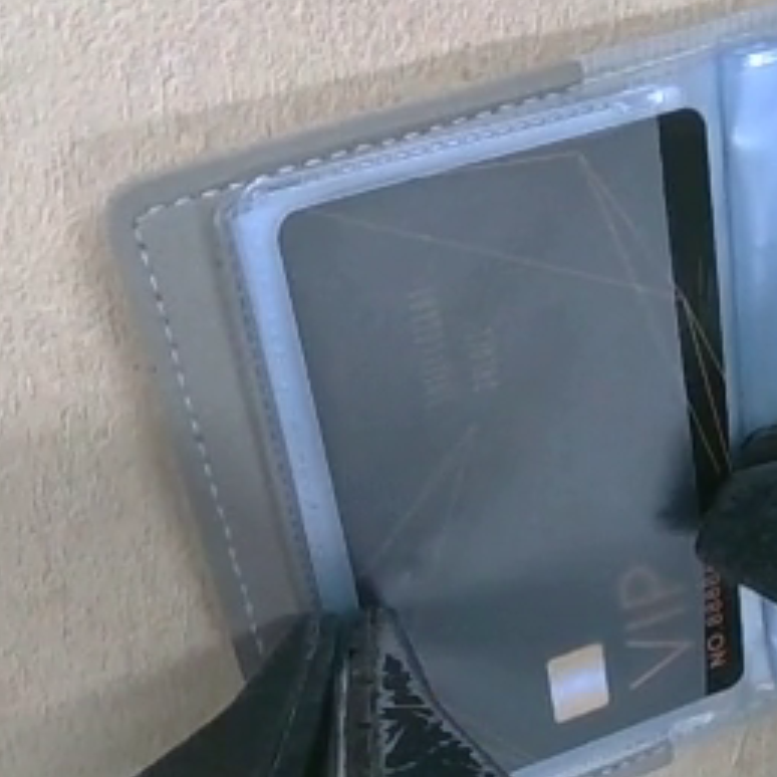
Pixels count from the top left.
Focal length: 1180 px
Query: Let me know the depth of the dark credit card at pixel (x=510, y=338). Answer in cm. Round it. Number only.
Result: 15
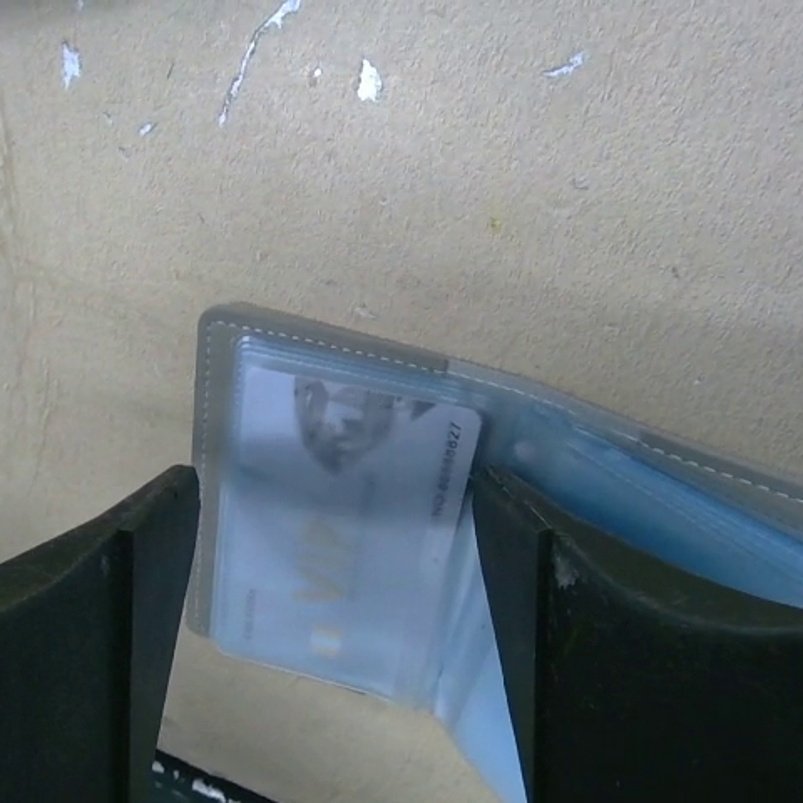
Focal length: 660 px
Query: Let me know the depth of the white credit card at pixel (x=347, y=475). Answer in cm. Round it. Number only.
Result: 15
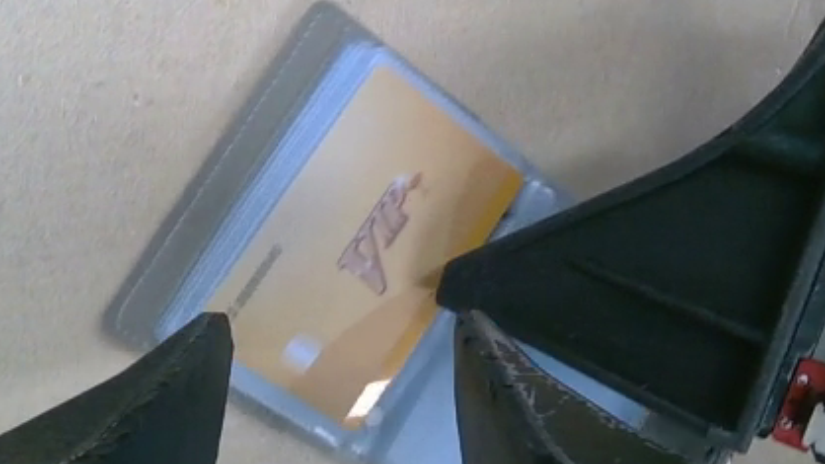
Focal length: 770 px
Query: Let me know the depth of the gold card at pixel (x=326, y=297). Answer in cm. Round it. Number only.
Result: 20
